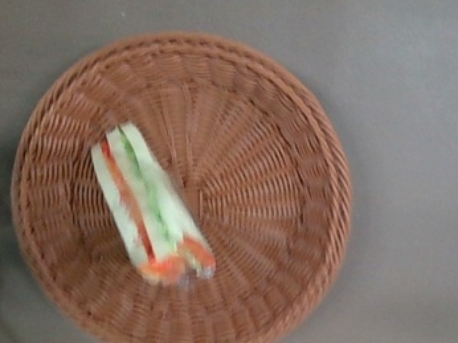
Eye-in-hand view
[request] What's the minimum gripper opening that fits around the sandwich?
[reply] 5.5 cm
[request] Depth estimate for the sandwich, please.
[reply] 39.2 cm
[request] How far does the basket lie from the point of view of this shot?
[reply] 47.5 cm
